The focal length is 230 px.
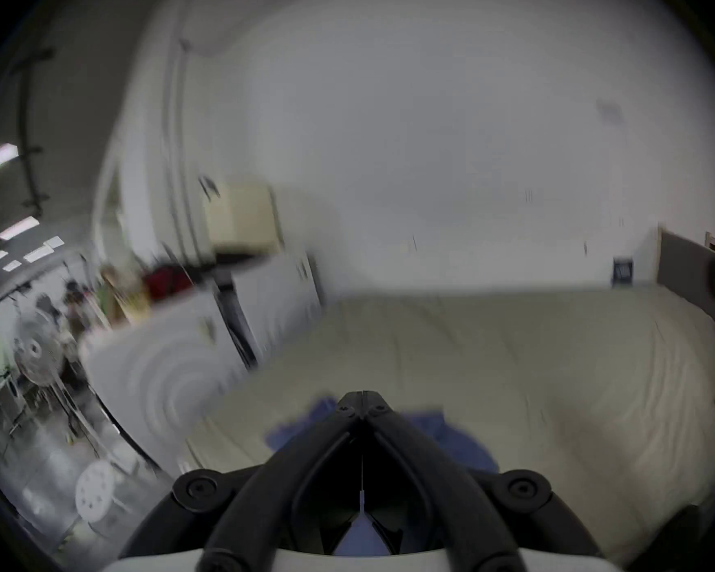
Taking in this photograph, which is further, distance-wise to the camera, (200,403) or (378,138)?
(378,138)

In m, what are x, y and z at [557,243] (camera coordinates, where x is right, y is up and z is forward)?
(1.012, 0.224, 0.874)

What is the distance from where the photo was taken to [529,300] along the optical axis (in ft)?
2.636

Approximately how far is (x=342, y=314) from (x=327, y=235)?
58.1cm

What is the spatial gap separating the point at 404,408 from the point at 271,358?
1.772 feet

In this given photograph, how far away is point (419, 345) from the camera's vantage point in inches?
27.85

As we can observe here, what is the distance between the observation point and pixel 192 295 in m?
0.667

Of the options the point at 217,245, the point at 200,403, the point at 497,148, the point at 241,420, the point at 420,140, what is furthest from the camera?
the point at 217,245

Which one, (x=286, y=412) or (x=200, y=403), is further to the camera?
(x=200, y=403)

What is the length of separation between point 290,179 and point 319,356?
3.811 feet

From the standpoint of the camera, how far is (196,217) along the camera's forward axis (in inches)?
56.98

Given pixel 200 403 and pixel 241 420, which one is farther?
pixel 200 403

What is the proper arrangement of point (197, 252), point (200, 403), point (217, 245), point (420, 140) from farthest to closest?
point (197, 252), point (217, 245), point (420, 140), point (200, 403)

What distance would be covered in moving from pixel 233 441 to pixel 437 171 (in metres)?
1.342

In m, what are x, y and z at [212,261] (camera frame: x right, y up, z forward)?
(-0.730, 0.128, 1.026)

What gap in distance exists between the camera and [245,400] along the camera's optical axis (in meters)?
0.609

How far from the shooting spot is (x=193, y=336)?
2.146 feet

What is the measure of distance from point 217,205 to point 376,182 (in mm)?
903

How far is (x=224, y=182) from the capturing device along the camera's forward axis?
104.9 centimetres

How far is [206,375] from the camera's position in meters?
0.677

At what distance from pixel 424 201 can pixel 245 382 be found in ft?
3.729

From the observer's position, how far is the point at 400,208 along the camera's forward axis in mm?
1175

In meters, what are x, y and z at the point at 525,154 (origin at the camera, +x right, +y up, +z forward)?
(0.805, 0.643, 0.808)
